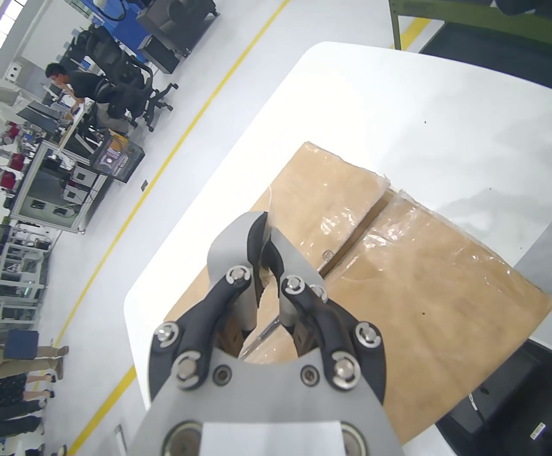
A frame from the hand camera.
Q1. From where this photo was taken, how far away is the point at column 123, row 122? [feet] No need to be exact.
A1. 9 ft from the camera.

Q2. Depth to the point at column 192, row 136, please. [feet] No need to be exact.
A2. 7 ft or so.

Q3. Compare the depth of the box at column 430, row 280 and the point at column 64, row 196; which is closer to the camera?
A3. The box at column 430, row 280 is nearer the lens.

Q4. Is the point at column 130, row 181 or the point at column 208, row 110 the nearer one?
A4. The point at column 208, row 110, it seems.

Q5. Range to the point at column 59, row 133? [feet] No need to be exact.
A5. It's roughly 8 ft from the lens.

Q6. Checking: how far is the point at column 179, row 64 from my camera right now? [feet] No need to be exact.
A6. Approximately 9 ft.

Q7. Checking: how far is the point at column 59, row 133 from the box at column 430, row 280? [feet] No need to be exact.
A7. ~12 ft

